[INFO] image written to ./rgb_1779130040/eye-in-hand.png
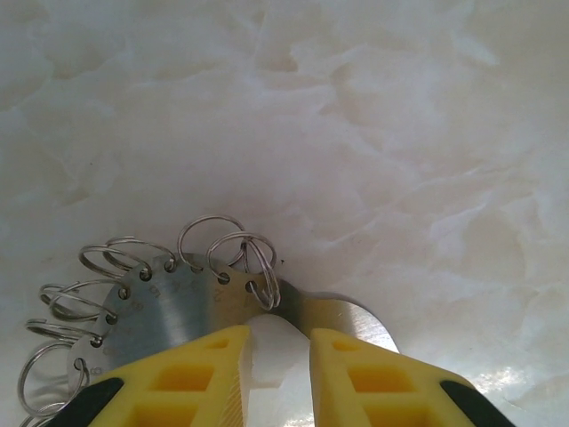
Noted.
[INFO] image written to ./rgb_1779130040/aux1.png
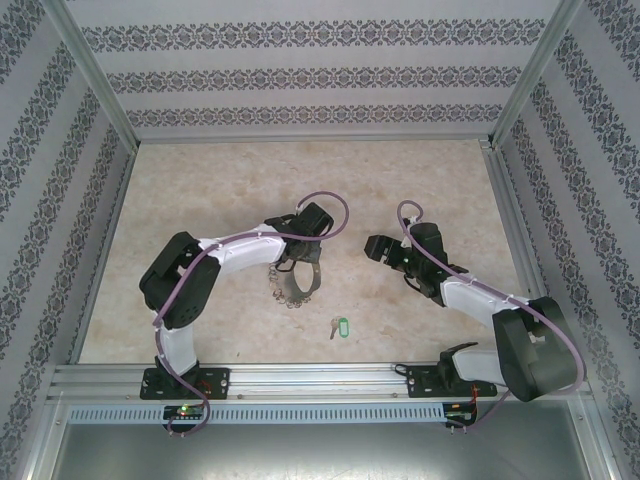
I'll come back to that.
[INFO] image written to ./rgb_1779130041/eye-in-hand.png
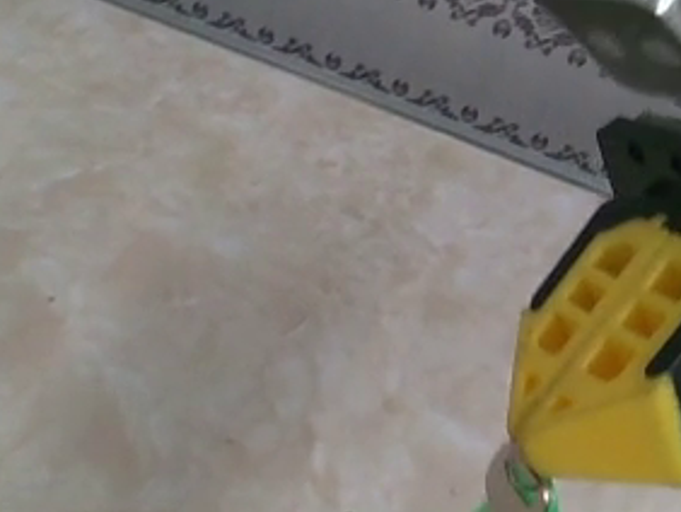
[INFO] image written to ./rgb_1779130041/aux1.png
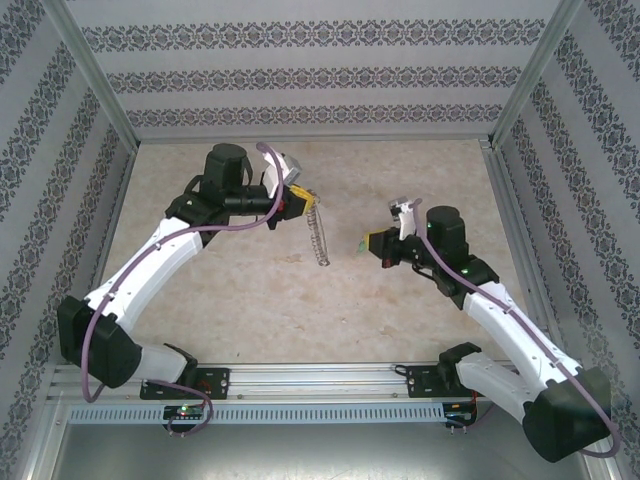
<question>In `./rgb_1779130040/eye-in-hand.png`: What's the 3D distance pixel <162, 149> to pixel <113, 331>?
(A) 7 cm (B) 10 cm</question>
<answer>A</answer>
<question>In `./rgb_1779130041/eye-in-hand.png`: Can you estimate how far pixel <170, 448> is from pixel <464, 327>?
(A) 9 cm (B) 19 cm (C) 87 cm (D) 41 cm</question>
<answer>B</answer>
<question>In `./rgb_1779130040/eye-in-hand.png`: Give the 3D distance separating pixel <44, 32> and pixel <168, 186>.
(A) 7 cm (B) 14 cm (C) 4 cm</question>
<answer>A</answer>
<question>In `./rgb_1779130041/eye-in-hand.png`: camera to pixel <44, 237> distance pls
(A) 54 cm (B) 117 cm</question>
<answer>A</answer>
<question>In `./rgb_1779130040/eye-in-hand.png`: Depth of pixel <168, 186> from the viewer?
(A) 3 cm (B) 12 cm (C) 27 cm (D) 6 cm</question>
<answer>B</answer>
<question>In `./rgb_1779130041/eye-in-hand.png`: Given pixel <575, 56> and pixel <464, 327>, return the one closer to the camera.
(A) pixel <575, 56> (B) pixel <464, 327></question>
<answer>B</answer>
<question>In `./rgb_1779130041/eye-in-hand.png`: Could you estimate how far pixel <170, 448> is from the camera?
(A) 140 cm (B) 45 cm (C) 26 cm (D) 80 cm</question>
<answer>B</answer>
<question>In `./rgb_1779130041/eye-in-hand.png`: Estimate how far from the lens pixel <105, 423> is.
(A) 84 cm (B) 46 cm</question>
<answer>B</answer>
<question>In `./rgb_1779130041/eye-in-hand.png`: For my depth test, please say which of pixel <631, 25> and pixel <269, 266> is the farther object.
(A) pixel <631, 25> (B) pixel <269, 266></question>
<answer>B</answer>
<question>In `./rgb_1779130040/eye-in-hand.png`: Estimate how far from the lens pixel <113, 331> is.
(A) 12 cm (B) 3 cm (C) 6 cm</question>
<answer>A</answer>
